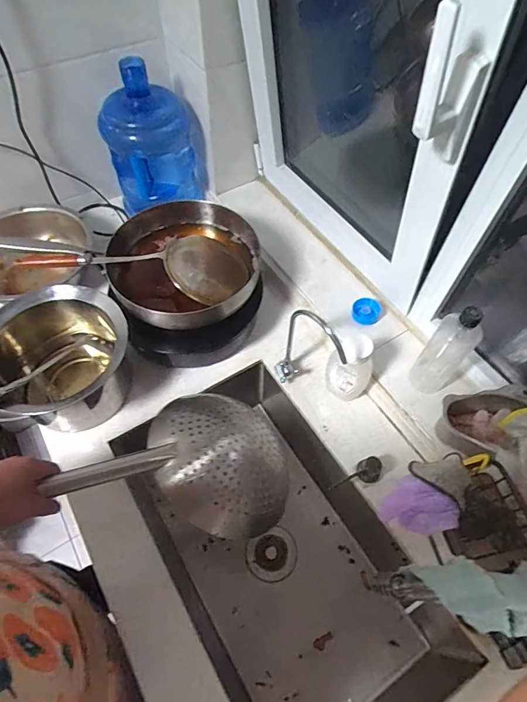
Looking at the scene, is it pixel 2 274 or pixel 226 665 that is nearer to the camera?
pixel 226 665

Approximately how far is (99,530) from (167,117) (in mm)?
855

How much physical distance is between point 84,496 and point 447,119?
76.4cm

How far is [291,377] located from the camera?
34.12 inches

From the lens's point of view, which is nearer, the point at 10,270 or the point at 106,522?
the point at 106,522

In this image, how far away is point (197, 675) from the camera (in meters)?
0.619

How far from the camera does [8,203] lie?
3.391 feet

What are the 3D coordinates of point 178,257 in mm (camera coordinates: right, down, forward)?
(-170, -187, 830)

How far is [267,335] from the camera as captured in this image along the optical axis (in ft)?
3.102

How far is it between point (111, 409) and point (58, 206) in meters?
0.546

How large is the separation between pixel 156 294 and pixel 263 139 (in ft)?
1.676

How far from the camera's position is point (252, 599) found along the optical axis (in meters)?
0.853

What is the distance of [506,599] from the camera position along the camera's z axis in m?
0.376

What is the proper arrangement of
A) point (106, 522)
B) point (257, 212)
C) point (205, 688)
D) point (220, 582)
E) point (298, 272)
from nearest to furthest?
point (205, 688) < point (106, 522) < point (220, 582) < point (298, 272) < point (257, 212)

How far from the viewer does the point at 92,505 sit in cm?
70.9

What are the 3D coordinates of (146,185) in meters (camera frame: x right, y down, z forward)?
(-0.302, -0.428, 1.074)

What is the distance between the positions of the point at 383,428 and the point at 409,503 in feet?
0.766

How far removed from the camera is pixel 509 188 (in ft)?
1.885

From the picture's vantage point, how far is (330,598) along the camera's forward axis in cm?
85.0

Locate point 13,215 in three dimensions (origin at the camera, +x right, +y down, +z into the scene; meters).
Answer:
(-0.626, -0.339, 1.038)

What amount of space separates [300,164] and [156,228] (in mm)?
457

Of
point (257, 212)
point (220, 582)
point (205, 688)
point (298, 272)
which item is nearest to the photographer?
point (205, 688)

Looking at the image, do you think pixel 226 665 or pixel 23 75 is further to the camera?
pixel 23 75
